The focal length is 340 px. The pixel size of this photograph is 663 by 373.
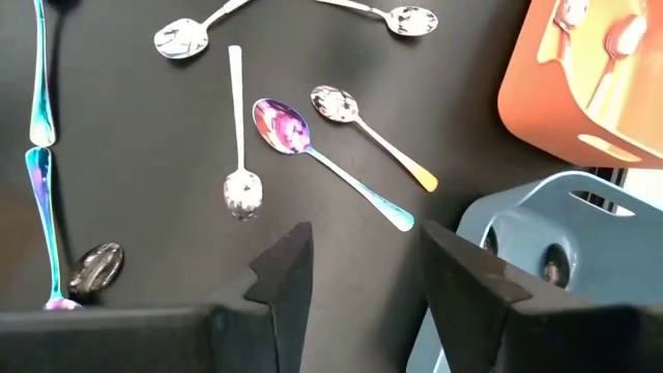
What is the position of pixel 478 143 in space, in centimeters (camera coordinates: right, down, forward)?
(17.0, -5.0, 38.6)

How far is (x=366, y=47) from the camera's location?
1.217ft

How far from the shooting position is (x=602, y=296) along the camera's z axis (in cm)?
35.0

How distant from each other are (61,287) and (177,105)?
0.662 feet

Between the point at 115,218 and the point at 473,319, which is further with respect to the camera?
the point at 115,218

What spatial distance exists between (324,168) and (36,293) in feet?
0.970

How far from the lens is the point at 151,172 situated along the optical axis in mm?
331

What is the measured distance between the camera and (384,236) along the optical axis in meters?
0.362

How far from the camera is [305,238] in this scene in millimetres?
90

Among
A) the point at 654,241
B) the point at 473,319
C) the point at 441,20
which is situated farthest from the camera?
the point at 441,20

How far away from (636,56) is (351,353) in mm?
495

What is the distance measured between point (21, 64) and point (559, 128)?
1.691 ft

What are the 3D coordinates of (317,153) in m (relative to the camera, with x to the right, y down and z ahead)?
(-0.013, -0.035, 0.353)

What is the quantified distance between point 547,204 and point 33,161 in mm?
503

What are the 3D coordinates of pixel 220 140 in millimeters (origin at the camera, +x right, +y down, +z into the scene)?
(-112, -48, 342)

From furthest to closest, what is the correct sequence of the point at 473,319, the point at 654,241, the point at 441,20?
the point at 441,20
the point at 654,241
the point at 473,319

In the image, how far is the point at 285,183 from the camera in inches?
13.77

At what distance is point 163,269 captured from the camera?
1.074 ft

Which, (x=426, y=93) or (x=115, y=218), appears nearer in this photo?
(x=115, y=218)

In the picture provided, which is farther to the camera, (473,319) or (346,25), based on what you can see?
(346,25)

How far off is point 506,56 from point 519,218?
191mm

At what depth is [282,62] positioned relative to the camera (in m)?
0.356

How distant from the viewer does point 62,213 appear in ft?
1.040
